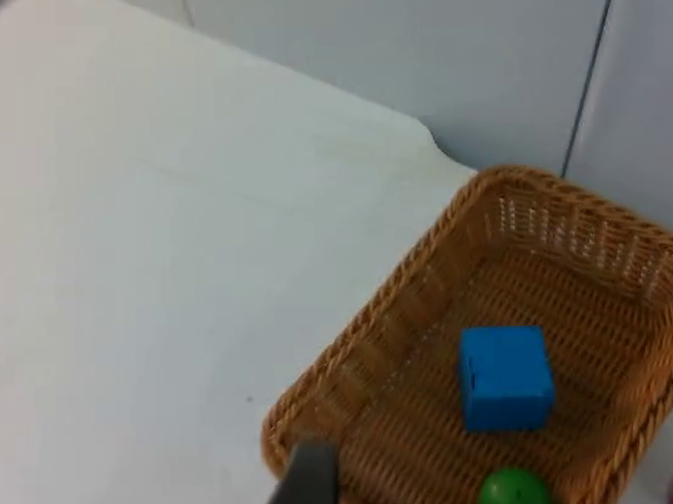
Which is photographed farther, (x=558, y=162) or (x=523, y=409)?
(x=558, y=162)

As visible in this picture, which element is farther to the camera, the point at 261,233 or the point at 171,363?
the point at 261,233

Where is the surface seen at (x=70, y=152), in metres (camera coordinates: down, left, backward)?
(-0.091, 0.245, -0.704)

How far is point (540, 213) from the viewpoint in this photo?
0.573 metres

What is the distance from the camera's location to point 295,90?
2.404 feet

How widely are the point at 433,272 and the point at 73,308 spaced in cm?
28.7

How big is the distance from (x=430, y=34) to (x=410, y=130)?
9.7 cm

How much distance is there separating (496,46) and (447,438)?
29.6 cm

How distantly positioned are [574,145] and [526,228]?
0.277ft

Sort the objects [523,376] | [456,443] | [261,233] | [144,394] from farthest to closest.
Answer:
[261,233]
[144,394]
[456,443]
[523,376]

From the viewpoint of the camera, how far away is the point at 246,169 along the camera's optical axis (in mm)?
679

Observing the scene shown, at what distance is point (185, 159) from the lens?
69.0 cm

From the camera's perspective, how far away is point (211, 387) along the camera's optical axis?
0.553 metres

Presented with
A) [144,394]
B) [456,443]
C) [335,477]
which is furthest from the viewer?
[144,394]

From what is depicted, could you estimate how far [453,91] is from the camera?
25.59 inches

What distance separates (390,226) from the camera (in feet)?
2.067

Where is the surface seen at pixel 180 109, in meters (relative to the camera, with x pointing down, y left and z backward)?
(-0.136, 0.148, -0.728)

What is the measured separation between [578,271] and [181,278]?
1.012 ft

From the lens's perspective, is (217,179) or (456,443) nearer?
(456,443)

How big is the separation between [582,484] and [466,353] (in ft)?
0.331

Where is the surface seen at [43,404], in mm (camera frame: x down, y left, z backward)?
(113, 216, -553)

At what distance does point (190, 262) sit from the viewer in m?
0.621

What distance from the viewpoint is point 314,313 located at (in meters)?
0.585
